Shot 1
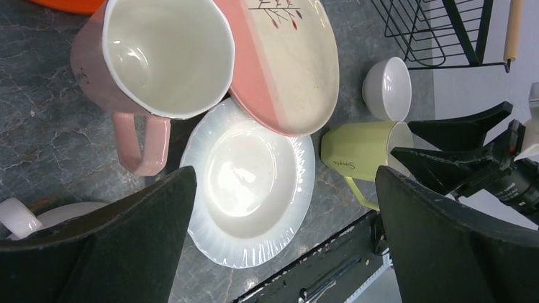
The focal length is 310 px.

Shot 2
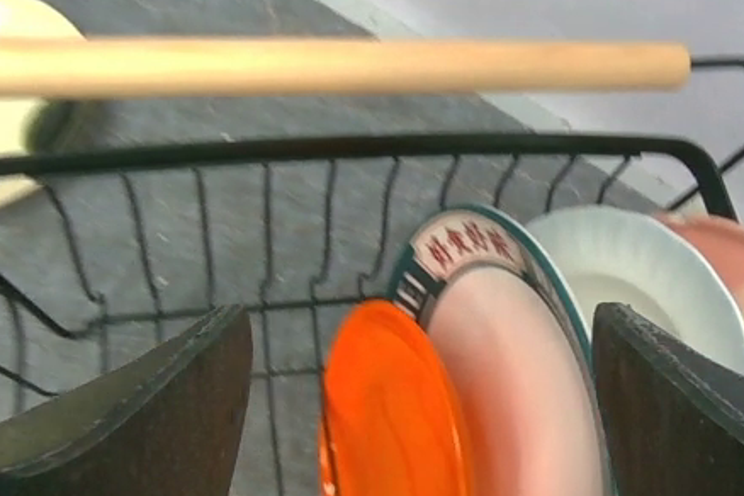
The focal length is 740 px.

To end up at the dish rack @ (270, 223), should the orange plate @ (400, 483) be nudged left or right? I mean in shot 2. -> left
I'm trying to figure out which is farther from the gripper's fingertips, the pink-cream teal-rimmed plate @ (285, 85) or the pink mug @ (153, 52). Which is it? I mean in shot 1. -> the pink-cream teal-rimmed plate
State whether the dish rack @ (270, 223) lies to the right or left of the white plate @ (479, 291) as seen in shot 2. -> left
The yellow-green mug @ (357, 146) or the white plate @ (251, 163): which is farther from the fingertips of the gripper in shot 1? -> the yellow-green mug
